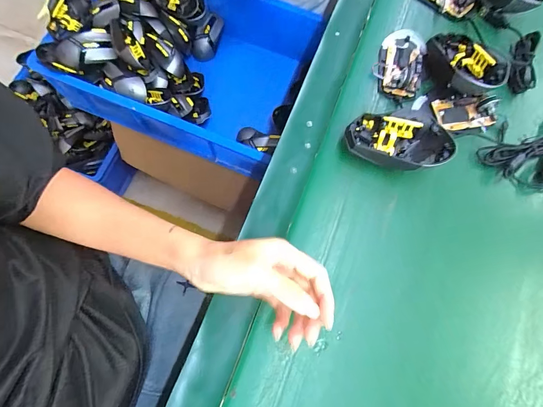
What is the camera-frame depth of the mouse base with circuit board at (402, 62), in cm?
41.2
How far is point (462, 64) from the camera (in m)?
0.37
